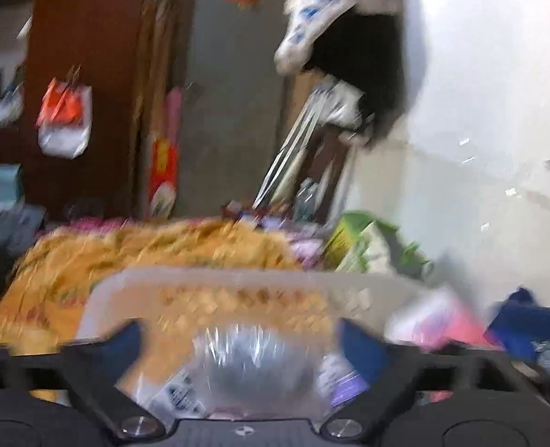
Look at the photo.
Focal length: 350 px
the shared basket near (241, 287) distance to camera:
280 mm
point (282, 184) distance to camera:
1837 mm
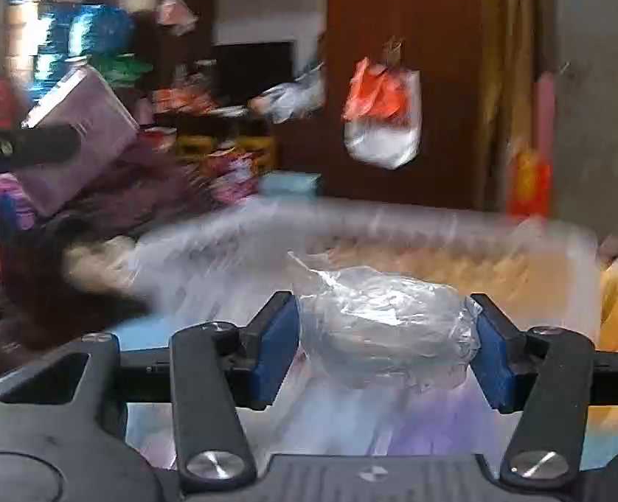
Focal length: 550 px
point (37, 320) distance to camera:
992 mm
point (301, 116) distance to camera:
2755 mm
